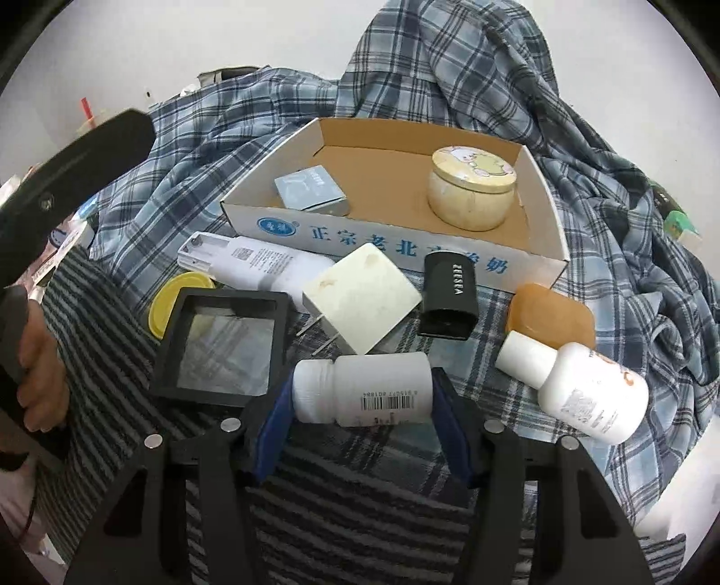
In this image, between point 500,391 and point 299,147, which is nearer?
point 500,391

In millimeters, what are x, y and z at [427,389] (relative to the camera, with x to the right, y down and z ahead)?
(27, 35, 102)

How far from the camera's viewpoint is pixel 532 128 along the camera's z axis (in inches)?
9.08

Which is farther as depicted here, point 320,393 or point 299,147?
point 299,147

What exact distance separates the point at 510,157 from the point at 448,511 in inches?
12.22

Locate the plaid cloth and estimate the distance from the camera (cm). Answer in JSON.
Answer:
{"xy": [216, 134], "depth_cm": 30.1}

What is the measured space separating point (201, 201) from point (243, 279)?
139mm

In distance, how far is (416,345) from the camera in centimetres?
14.9

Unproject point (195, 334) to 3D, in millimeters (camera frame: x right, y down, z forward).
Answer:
(-107, 22, 159)

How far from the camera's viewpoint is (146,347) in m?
0.128

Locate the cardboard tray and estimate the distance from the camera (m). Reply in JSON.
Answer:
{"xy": [396, 238], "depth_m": 0.157}

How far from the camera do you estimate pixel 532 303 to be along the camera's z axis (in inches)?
5.50

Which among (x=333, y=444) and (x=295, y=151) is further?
(x=295, y=151)

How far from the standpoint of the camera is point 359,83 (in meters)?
0.256

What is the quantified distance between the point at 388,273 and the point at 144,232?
23.4cm

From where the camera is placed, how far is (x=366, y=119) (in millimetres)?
258

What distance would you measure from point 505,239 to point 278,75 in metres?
0.383

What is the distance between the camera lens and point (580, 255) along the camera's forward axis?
0.174 m

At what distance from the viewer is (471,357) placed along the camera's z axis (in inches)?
5.59
